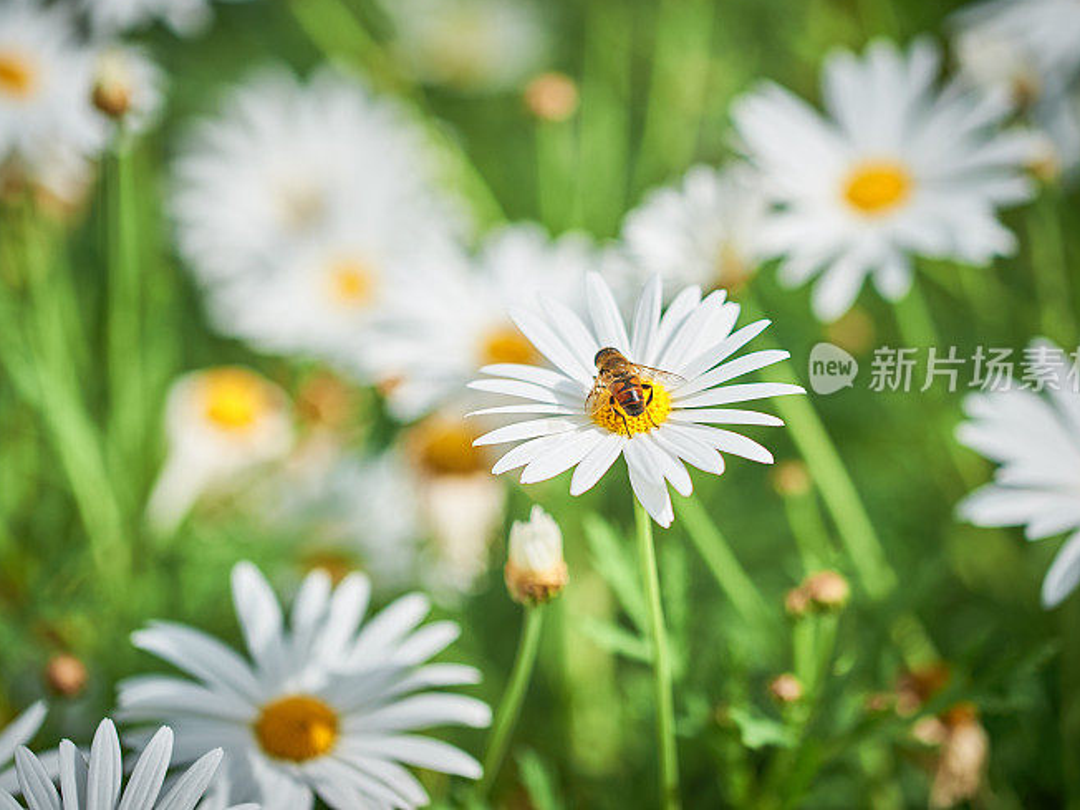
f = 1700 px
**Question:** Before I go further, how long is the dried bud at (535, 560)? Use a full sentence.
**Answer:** The longest side of the dried bud at (535, 560) is approximately 1.5cm.

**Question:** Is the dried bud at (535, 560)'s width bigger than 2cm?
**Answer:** No.

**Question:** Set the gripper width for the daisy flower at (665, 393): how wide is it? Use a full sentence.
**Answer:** For the daisy flower at (665, 393), the width is 4.9cm.

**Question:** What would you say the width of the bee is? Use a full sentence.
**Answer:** The span of the bee from edge to edge is 1.4cm.

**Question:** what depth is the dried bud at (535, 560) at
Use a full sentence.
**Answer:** The image puts the dried bud at (535, 560) at a depth of 25.7cm.

